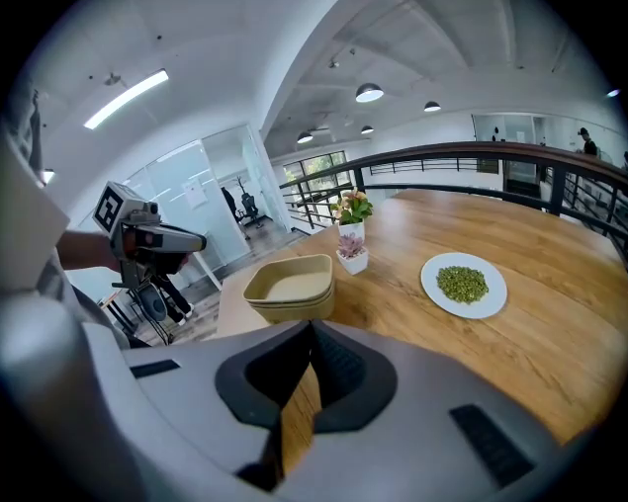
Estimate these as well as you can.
Prompt: Check the photo: how much farther is the spot at (408, 122) than the spot at (275, 182) (metres)? A rough figure will do. Answer in JSON.
Response: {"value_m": 1.0}

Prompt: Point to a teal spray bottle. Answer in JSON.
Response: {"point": null}

Prompt: Give the pixel coordinates of any containers. Answer in JSON.
Response: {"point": [290, 287]}

